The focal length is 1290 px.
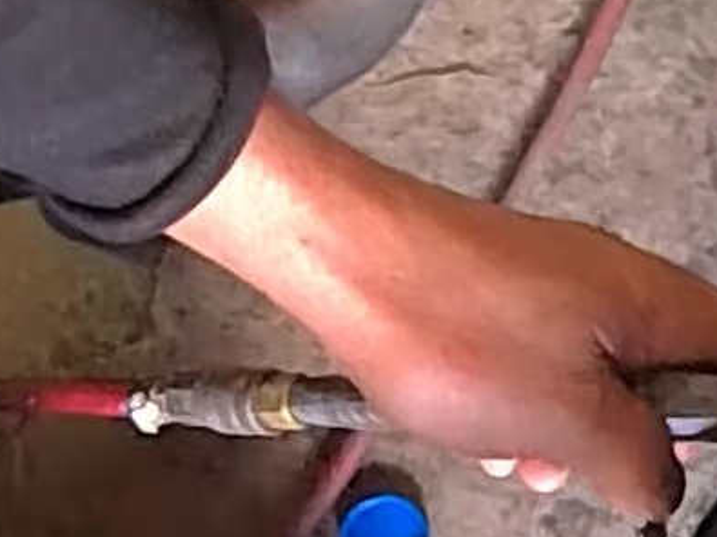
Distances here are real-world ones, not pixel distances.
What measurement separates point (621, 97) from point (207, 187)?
460 mm

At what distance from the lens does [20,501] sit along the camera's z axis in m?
0.730

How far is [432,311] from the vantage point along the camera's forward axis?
290 millimetres

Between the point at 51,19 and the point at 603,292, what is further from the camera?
the point at 603,292

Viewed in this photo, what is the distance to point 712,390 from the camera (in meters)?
0.326

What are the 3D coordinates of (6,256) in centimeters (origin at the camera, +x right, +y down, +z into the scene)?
(-19.2, -0.8, 74.1)

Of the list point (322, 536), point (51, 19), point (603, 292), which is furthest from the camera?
point (322, 536)

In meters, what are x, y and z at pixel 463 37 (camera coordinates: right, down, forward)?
(0.059, -0.129, 0.714)

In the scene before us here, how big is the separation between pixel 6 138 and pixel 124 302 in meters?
0.436

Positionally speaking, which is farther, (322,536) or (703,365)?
(322,536)

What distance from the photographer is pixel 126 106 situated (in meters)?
0.281

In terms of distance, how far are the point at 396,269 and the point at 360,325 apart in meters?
0.015

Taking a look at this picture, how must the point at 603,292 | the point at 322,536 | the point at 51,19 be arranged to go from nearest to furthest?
the point at 51,19, the point at 603,292, the point at 322,536

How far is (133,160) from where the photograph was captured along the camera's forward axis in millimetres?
284

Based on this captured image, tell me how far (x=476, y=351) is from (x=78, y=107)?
10.0 centimetres

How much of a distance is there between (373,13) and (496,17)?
7.0 centimetres

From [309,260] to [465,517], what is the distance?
1.349 ft

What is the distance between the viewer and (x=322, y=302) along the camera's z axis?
29.4 centimetres

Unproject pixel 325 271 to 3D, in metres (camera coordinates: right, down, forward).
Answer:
(-0.007, 0.000, 0.289)

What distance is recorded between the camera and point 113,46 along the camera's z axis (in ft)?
0.906

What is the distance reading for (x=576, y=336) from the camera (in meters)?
0.293

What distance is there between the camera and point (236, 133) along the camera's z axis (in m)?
0.279
